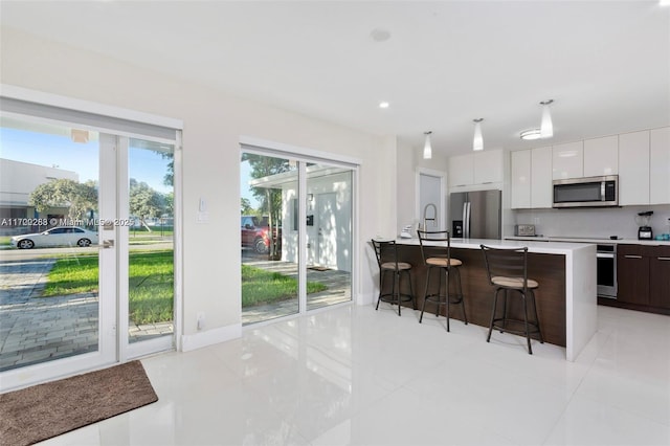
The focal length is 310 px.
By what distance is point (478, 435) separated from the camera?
1.76 metres

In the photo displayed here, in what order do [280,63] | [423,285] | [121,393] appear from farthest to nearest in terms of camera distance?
1. [423,285]
2. [280,63]
3. [121,393]

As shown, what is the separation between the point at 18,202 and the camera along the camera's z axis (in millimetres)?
2303

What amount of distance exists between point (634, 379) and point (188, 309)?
3.77 meters

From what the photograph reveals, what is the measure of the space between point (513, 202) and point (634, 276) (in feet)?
6.44

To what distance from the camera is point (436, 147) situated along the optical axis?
525 cm

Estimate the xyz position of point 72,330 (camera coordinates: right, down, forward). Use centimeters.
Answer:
(-217, 89, 254)

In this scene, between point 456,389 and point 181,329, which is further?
point 181,329

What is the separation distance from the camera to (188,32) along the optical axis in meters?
2.19

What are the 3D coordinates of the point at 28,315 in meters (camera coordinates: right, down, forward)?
(-2.38, 0.72, 2.38)

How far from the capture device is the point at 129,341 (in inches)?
107

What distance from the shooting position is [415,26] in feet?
6.89

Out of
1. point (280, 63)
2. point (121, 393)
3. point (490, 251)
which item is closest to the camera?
point (121, 393)

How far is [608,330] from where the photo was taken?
3467 millimetres

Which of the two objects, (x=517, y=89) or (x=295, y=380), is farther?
(x=517, y=89)

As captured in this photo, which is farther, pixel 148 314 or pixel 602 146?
pixel 602 146

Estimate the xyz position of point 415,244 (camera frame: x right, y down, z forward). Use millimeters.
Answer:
(1052, 282, 4016)

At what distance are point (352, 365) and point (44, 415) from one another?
6.86 ft

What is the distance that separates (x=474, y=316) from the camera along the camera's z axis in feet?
11.9

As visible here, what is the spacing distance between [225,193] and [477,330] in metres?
3.16

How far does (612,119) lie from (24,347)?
652 centimetres

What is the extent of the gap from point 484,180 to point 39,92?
5.87 meters

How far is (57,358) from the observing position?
7.97ft
